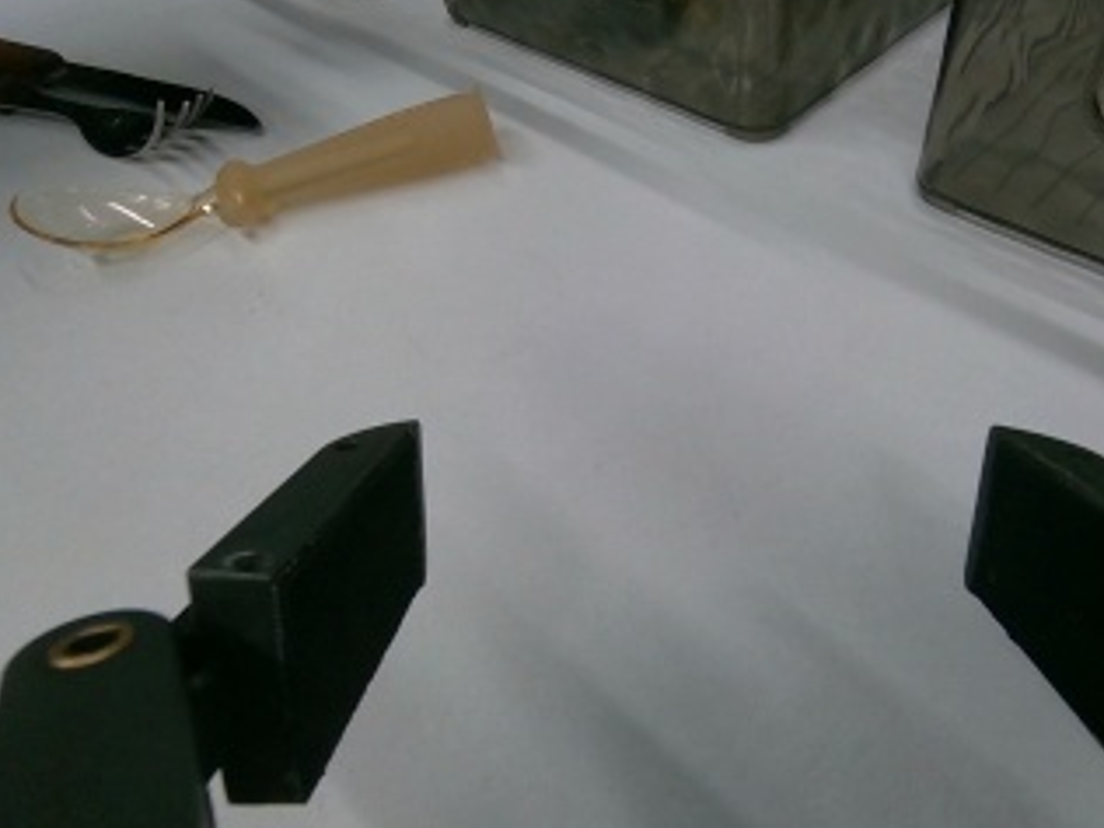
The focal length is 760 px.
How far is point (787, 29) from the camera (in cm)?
19.2
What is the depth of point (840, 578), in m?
0.13
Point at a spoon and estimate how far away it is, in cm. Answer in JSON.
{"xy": [434, 138], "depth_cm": 21.0}
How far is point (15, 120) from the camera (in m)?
0.27
